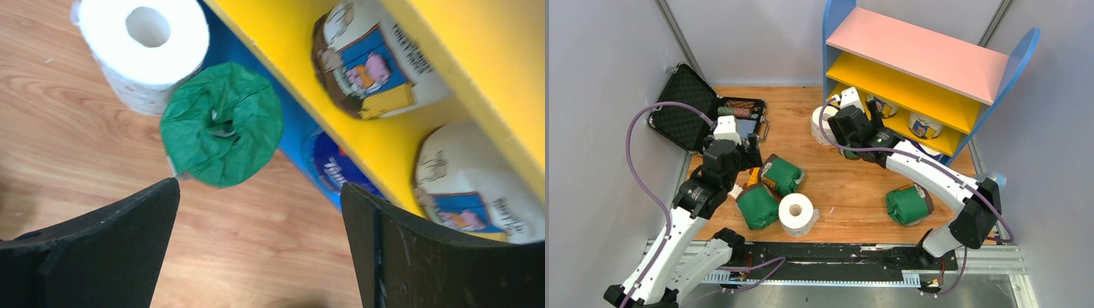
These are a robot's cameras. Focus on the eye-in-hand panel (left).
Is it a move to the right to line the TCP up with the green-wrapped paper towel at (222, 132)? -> No
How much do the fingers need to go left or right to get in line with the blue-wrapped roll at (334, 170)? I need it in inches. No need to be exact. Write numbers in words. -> Right: three inches
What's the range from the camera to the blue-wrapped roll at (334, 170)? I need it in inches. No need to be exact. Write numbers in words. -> Thirteen inches
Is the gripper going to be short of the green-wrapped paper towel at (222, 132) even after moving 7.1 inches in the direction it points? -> No
